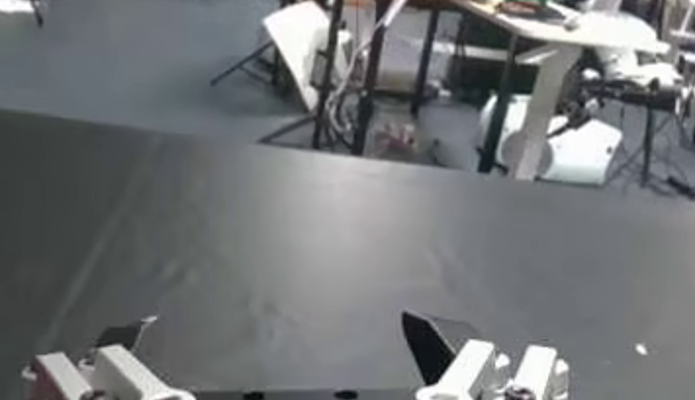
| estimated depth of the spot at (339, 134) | 2.6 meters |
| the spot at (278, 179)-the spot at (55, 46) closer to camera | the spot at (278, 179) |
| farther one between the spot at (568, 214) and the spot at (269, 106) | the spot at (269, 106) |
